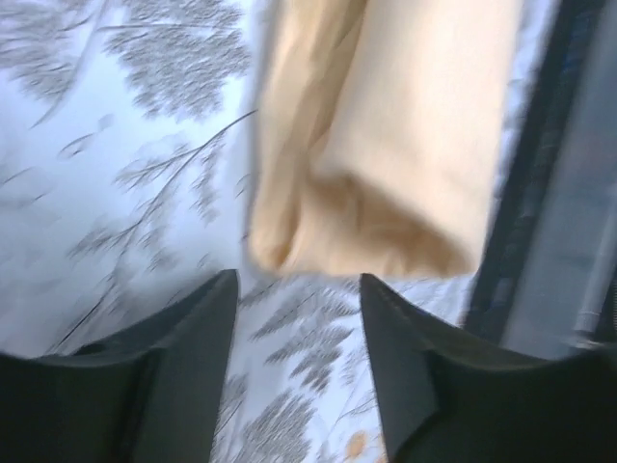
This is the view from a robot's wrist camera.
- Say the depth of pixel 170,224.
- 13.8 centimetres.
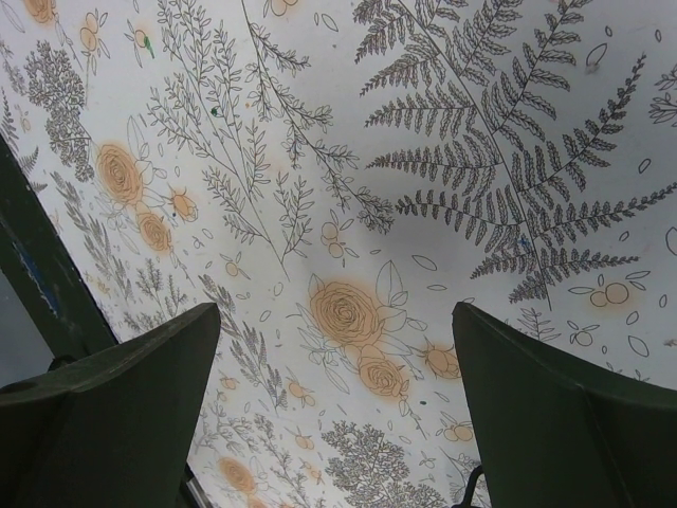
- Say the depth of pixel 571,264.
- 16.3 centimetres.
